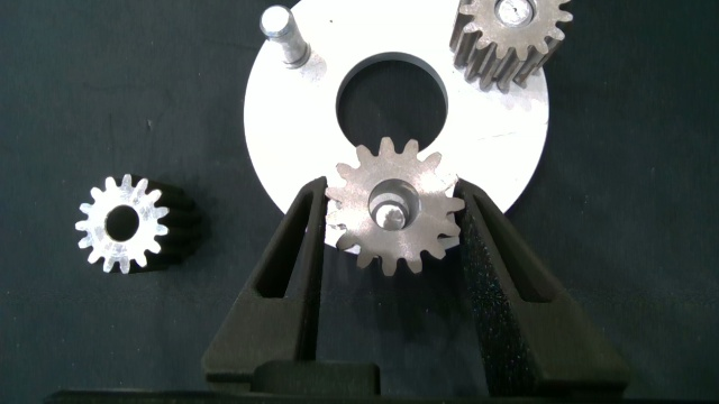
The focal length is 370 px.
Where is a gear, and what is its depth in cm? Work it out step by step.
Position in the image: (396, 209)
Edges: (377, 156), (416, 271)
Span in pixels = √((416 - 377)² + (271 - 156)²) = 121 px
Actual span ≈ 3.6 cm
Distance from the camera = focal length × actual span / span in pixels = 370 × 3.6 / 121 = 11.0 cm
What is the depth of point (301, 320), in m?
0.070
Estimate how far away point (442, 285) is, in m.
0.163
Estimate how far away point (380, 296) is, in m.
0.164
